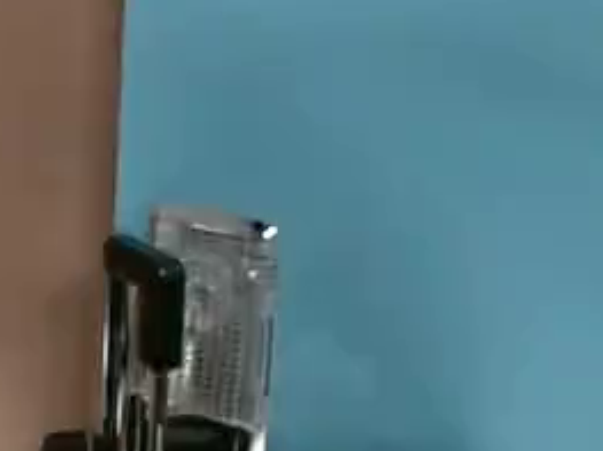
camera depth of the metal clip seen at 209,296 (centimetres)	16
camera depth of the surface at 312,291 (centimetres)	16
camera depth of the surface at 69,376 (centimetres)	17
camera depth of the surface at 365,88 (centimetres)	16
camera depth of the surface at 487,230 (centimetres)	16
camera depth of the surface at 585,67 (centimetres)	16
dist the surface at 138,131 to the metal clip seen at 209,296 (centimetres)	3
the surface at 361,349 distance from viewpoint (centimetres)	16
